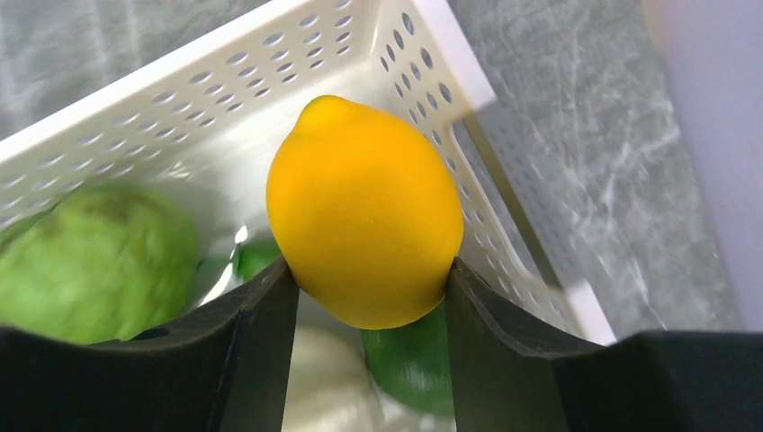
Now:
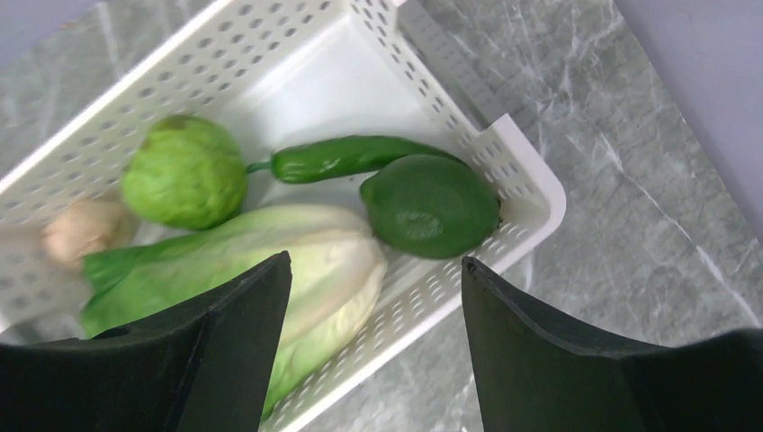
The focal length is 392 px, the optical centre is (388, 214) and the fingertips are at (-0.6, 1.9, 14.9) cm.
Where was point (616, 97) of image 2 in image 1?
[656, 220]
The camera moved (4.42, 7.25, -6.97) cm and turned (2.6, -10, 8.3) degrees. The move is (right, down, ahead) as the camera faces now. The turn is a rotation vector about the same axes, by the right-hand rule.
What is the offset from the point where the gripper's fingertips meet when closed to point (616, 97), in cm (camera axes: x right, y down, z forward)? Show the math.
In image 1: (656, 220)
Lens distortion: small
Without the rotation = (656, 220) rotated by (-2.6, 10, -8.3) degrees = (770, 190)
Disparity in x = 770 - 616 = 154 px
Pixels from centre = 770 - 388 = 382 px
Depth = (focal length × move right - pixels from centre × move ahead) / disparity = (392 × 4.42 - 382 × (-6.97)) / 154 = (1732.64 - (-2662.54)) / 154 = 4395.18 / 154 = 28.5 cm
Right of the camera ≈ 16.8 cm
Down from the camera ≈ -8.6 cm
Offset = (right, down, depth) - fingertips = (16.8, -8.6, 28.5) - (-0.6, 1.9, 14.9) = (17.4, -10.5, 13.6) cm
Is that point where the fingertips would close? no
